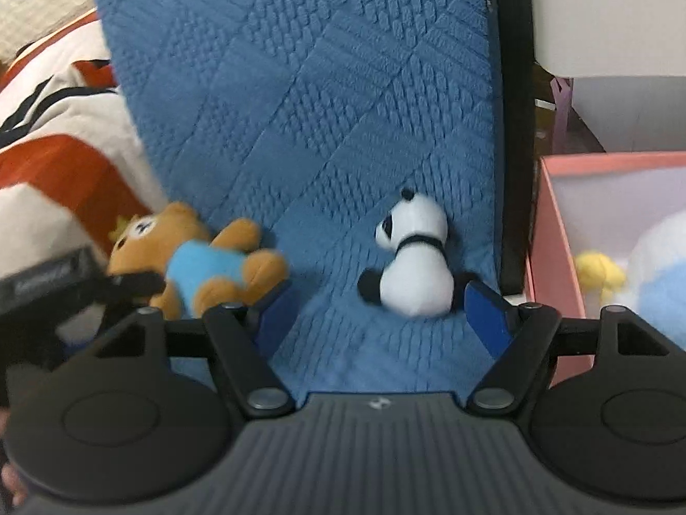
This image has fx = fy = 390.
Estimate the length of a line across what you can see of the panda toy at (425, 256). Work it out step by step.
Actual span ≈ 8.8 cm
Edge pixels: (404, 316), (443, 210)
Span in the image = √((443 - 404)² + (316 - 210)²) = 113 px
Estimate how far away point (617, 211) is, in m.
0.249
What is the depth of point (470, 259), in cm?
31.3
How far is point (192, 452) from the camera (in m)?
0.045
